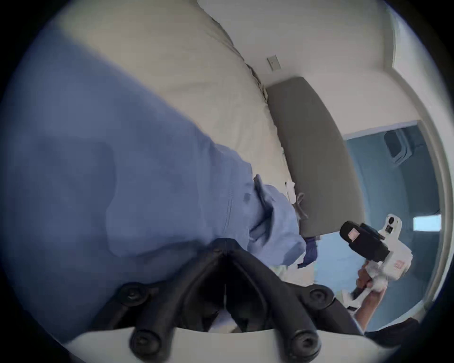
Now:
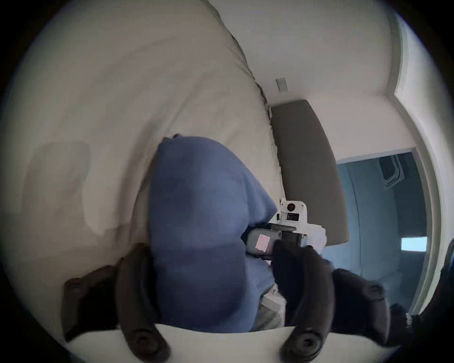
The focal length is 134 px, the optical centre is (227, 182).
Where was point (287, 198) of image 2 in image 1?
[294, 181]
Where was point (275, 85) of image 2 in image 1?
[267, 64]
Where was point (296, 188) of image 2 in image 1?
[302, 168]
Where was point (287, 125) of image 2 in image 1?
[285, 104]
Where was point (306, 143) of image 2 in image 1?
[308, 120]
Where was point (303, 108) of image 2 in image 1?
[300, 85]
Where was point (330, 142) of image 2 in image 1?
[333, 117]
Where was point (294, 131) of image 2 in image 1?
[293, 109]
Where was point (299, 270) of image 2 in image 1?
on the gripper
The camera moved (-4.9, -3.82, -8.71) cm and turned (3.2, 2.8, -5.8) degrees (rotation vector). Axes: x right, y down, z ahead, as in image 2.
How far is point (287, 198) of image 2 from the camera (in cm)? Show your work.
Match in image 1: (294, 181)
Lens distortion: too large to triangulate
Estimated depth ≈ 97.3 cm
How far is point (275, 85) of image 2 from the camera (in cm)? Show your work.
Match in image 1: (267, 64)
Lens distortion: too large to triangulate
Estimated depth ≈ 112.3 cm
